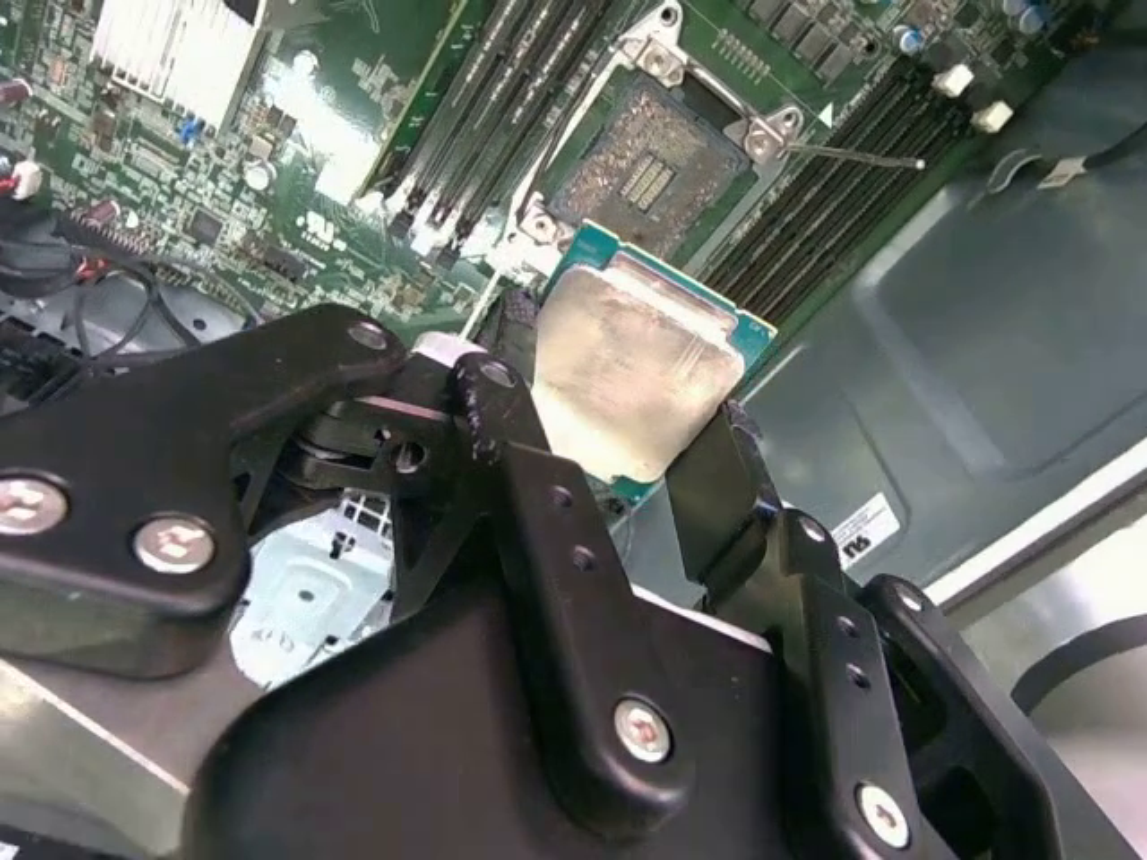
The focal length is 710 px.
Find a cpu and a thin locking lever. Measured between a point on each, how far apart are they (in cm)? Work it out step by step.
Cpu: at (637, 369), depth ≈ 14.3 cm
Thin locking lever: at (859, 160), depth ≈ 25.7 cm
Offset across the image ≈ 12.5 cm
Depth offset = 25.7 − 14.3 = 11.4 cm
Straight-line distance = √(offset across the image² + depth offset²) = √(12.5² + 11.4²) = 16.9 cm
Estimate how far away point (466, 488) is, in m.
0.10
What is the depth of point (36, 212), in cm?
27.0
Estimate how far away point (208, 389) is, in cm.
7.9
